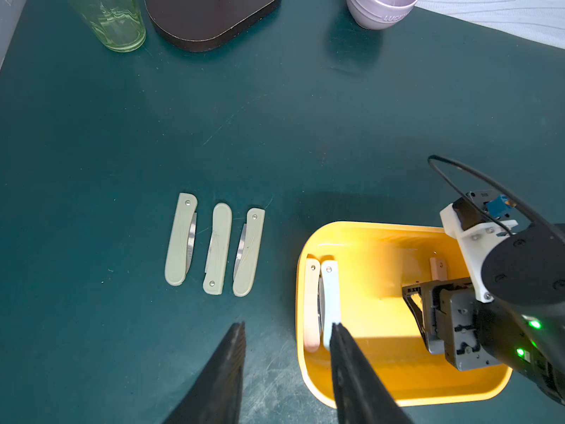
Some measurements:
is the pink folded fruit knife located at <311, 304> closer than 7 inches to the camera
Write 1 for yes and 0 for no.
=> 0
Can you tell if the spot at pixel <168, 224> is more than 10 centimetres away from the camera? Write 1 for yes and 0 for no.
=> 1
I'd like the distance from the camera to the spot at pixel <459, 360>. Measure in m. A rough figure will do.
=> about 0.20 metres
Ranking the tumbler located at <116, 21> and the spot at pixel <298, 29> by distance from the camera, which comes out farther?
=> the spot at pixel <298, 29>
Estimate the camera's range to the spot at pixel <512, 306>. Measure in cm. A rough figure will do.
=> about 14 centimetres
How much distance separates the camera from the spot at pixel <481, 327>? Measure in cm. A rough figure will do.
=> about 20 centimetres
